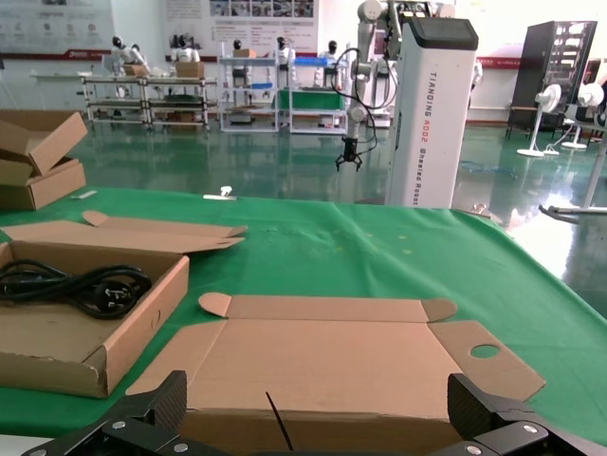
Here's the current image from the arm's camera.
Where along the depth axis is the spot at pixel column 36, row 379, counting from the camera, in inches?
Approx. 12.3 in
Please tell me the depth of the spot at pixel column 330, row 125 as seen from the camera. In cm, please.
Approx. 465.2 cm
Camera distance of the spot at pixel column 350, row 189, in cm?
Approx. 284.1 cm
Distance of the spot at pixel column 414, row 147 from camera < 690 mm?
Nope
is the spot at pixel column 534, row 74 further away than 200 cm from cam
Yep
